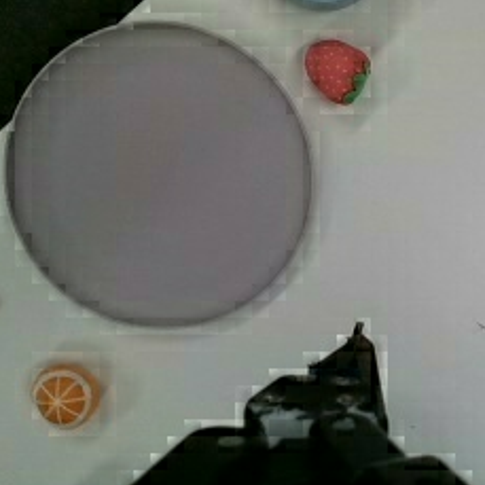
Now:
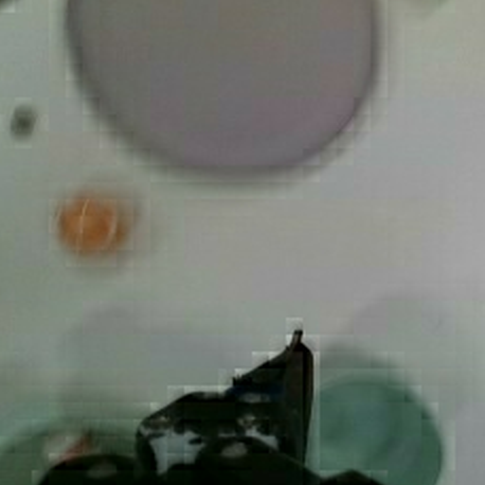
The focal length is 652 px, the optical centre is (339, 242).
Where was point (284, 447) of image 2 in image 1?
on the gripper
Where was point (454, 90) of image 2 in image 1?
out of view
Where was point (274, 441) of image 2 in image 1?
on the gripper
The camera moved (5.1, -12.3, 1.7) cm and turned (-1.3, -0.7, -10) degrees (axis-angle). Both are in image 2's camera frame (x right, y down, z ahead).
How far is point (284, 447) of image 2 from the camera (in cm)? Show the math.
Match in image 1: it moves with the camera, so can't triangulate
Depth by eye ~ 11.3 cm
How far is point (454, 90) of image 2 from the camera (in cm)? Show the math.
Match in image 1: out of view, so can't triangulate
Depth by eye ~ 53.1 cm
